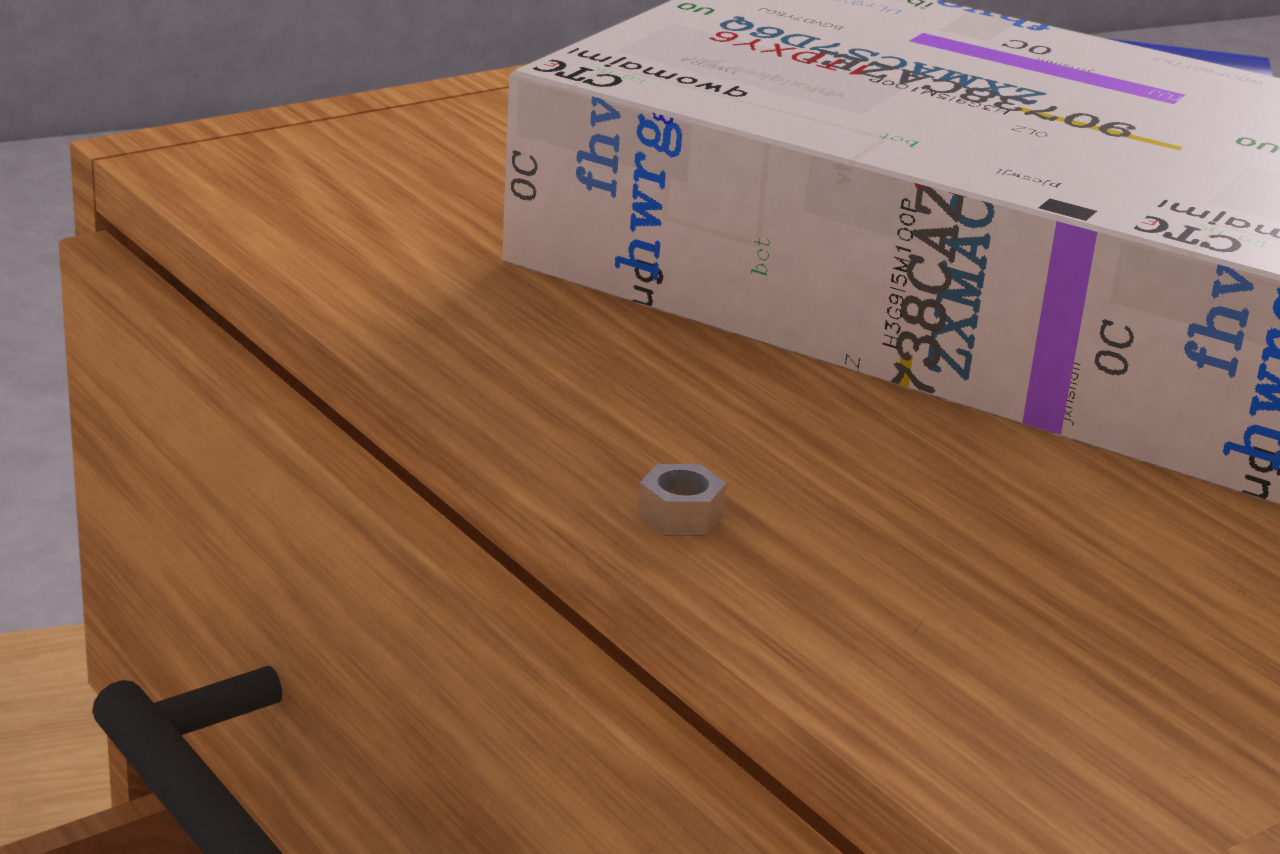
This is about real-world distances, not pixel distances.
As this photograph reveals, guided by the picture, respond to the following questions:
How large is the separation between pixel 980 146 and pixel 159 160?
0.635 ft

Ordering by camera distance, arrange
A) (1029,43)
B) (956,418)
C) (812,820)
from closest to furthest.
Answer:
(956,418) → (1029,43) → (812,820)

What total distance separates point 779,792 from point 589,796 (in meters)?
0.182

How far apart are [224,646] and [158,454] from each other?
4.4cm

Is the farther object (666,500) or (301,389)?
(301,389)

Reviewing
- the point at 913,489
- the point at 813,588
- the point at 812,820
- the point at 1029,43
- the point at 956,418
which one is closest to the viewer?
the point at 813,588

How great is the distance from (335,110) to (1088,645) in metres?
0.263

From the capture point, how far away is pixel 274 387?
43.1 centimetres

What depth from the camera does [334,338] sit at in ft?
1.378

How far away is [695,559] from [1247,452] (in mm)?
104

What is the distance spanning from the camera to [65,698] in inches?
49.55

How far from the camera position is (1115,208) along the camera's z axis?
39.1cm

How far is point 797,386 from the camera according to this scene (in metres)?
0.415

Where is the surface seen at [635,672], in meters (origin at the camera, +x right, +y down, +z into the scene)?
(-0.001, 0.064, 0.564)

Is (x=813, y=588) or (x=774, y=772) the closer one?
(x=774, y=772)

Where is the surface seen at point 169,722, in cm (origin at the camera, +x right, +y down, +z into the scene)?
(-9.4, 5.9, 42.8)

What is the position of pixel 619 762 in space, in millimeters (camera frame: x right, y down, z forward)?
(-3, 53, 339)

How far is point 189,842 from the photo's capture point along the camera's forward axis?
57.6cm

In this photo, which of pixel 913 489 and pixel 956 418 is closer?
pixel 913 489

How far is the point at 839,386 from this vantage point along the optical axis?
1.365ft

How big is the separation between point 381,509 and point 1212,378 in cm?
15.1

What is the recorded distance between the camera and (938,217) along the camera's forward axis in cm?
39.8

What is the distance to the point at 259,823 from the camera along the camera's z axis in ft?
1.548
